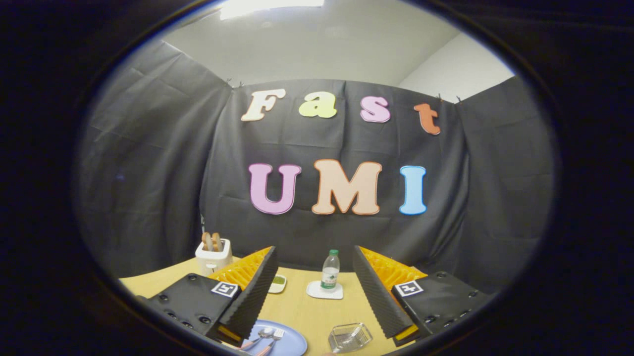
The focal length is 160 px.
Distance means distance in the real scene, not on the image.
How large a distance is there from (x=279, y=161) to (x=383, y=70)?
7.516 ft

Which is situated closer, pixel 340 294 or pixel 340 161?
pixel 340 294

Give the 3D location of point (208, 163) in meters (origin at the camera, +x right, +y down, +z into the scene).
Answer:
(-0.729, -0.155, 0.871)

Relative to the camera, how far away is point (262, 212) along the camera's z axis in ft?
2.67

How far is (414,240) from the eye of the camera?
699mm

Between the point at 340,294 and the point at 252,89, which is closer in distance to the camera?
the point at 340,294

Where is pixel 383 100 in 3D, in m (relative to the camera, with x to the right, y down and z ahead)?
(0.402, -0.619, 0.853)

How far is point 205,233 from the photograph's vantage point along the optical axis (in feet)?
1.70

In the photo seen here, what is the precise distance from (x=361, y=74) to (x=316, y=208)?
2.33 meters

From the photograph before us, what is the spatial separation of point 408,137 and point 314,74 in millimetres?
1900

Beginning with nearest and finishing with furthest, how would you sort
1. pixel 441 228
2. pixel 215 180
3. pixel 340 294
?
pixel 340 294 < pixel 441 228 < pixel 215 180

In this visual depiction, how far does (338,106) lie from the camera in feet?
2.80

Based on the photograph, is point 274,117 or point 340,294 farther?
point 274,117

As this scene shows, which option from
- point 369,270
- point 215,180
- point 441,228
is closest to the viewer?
point 369,270

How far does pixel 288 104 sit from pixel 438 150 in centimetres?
98.8

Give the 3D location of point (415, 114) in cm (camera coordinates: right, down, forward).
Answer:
(61.4, -51.5, 82.1)

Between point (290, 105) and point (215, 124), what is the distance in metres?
0.56

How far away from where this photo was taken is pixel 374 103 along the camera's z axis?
2.802 feet

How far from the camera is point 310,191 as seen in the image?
0.81 metres

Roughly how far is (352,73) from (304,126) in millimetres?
1844

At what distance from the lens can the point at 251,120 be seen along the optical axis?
89.5cm

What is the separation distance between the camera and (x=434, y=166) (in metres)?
0.76

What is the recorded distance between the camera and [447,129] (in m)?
0.76
